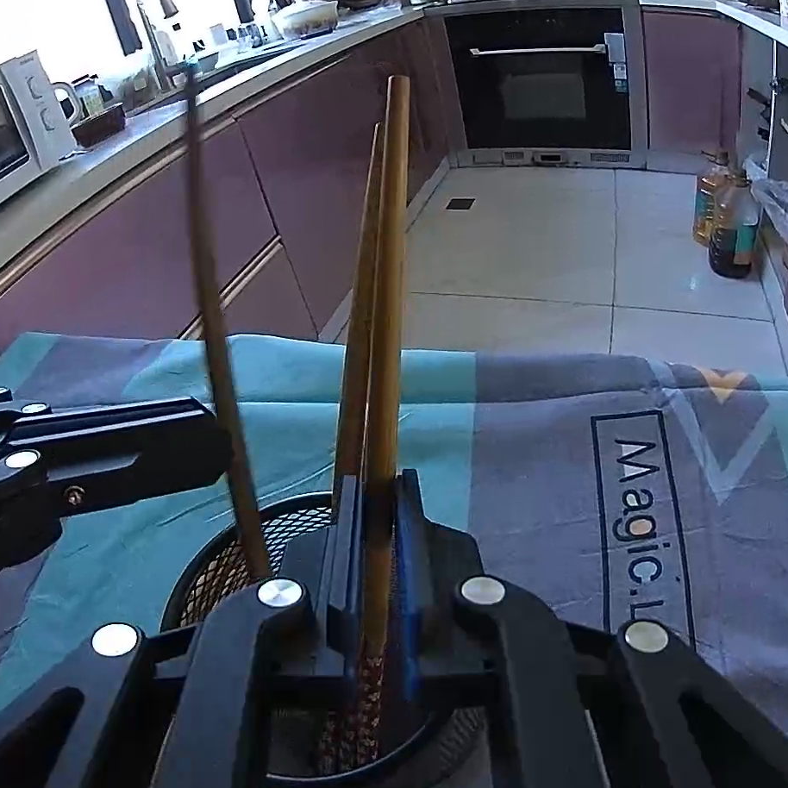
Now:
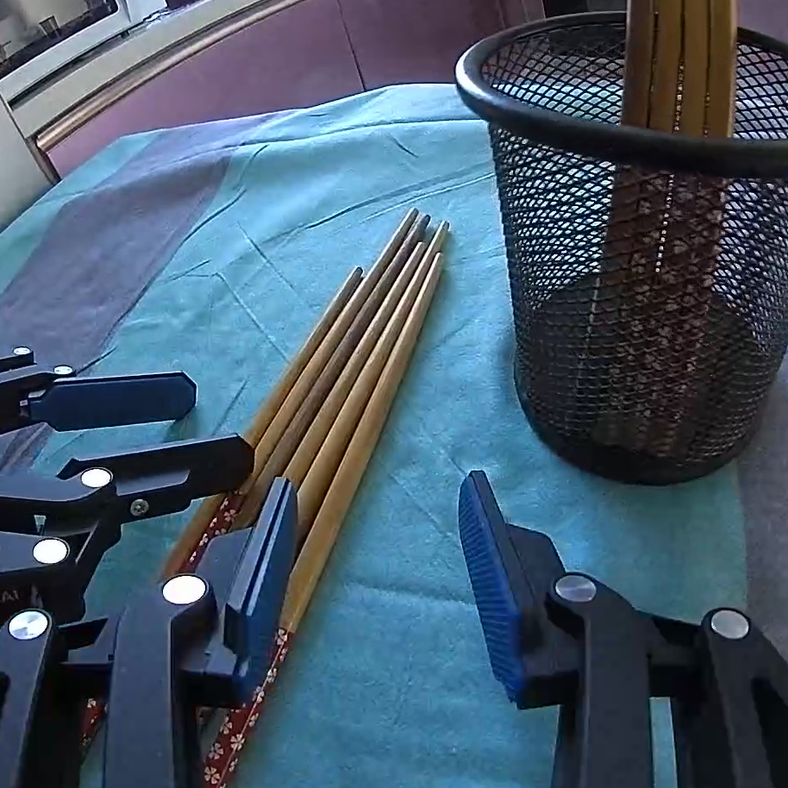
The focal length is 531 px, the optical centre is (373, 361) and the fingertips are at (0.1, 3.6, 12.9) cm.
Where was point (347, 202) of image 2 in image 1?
[192, 501]
